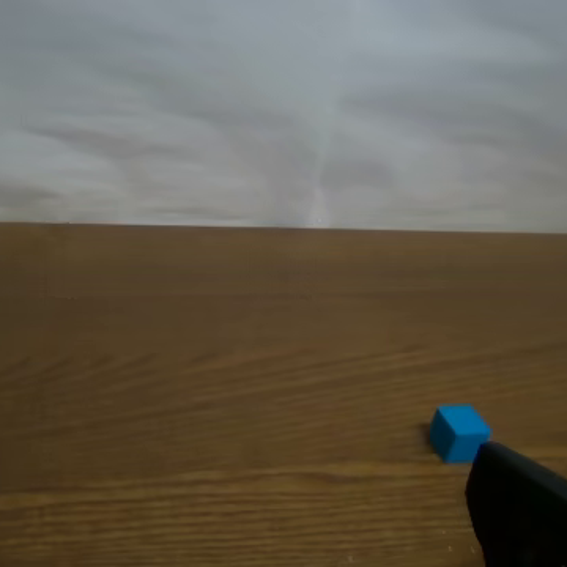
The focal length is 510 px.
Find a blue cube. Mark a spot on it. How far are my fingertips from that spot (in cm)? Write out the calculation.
Where the fingertips would meet: pixel (218, 473), depth ≈ 9.6 cm
Blue cube: pixel (460, 432), depth ≈ 33.0 cm
Ahead = object depth − fingertip depth = 33.0 − 9.6 = 23.4 cm
Right of the fingertips ≈ 15.8 cm
Down from the fingertips ≈ 6.0 cm
Straight-line distance = √(ahead² + right² + down²) = √(23.4² + 15.8² + 6.0²) = 28.9 cm
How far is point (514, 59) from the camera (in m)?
0.61
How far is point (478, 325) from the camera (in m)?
0.50
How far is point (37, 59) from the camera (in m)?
0.53
